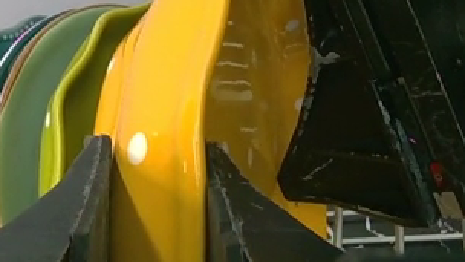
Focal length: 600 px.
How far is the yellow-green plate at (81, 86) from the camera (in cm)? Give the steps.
Physical span ≈ 9.5 cm
Opposite edges: (38, 193), (119, 7)
Apparent span = √((119 − 38)² + (193 − 7)²) = 203 px
Distance from the camera = focal length × physical span ÷ apparent span = 600 × 9.5 ÷ 203 = 28.1 cm
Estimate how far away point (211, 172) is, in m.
0.12
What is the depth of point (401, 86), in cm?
17.9
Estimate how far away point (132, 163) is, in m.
0.12
